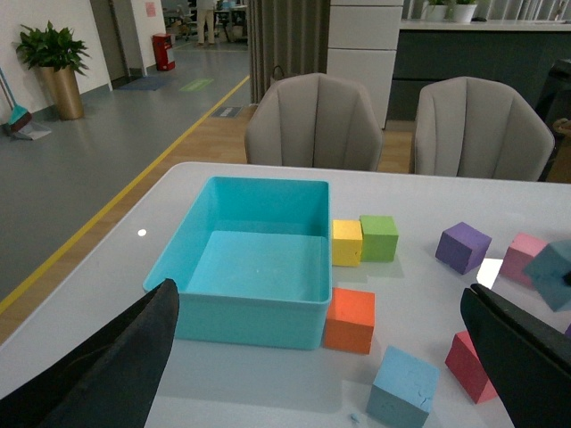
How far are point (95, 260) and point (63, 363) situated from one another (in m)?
0.661

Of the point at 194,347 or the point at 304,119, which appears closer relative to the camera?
the point at 194,347

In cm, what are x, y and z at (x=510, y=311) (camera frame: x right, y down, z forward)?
(5.4, 2.2, 8.4)

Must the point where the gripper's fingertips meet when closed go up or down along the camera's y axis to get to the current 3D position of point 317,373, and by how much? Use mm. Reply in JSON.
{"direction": "down", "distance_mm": 175}

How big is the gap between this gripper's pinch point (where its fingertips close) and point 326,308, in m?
0.333

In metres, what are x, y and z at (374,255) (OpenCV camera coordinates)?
(0.157, 0.063, 0.625)

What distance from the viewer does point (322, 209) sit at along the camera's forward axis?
2.268 feet

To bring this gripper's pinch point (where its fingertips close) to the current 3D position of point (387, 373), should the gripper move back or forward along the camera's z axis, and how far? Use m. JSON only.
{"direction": "forward", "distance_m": 0.281}

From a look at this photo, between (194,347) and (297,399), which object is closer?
(297,399)

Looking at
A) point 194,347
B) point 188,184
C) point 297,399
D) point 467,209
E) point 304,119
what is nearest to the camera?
point 297,399

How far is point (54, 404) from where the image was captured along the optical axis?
0.190 feet

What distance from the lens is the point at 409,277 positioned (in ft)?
1.978

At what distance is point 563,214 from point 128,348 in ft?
3.113

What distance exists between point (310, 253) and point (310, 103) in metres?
0.551

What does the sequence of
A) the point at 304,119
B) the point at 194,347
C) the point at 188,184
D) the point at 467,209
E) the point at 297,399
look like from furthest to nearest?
the point at 304,119 > the point at 188,184 > the point at 467,209 > the point at 194,347 > the point at 297,399

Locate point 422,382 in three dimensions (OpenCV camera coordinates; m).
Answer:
(0.145, 0.173, 0.373)

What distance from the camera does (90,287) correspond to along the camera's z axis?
0.591 meters

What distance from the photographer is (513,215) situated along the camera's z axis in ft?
2.522

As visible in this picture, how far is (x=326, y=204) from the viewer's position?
0.652 meters

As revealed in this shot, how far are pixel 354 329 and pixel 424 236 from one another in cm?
33.4

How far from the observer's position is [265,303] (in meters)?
0.418

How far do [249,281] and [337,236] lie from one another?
0.538ft

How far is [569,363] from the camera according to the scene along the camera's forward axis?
0.223ft

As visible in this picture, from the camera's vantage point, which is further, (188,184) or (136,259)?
(188,184)

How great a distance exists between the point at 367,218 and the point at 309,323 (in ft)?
0.867

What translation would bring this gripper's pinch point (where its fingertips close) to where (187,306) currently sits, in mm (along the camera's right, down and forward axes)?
(-129, 86, 338)

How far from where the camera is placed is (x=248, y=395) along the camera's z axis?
43.0 cm
